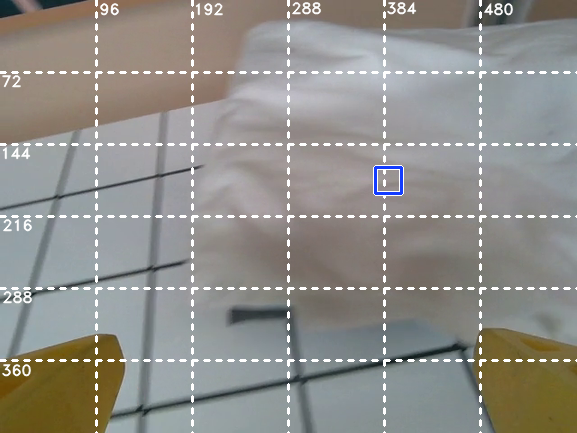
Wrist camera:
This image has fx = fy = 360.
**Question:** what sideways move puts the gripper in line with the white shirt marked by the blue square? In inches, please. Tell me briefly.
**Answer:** Probably 2.0 in right.

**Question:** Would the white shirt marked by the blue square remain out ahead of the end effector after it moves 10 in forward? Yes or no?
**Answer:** no

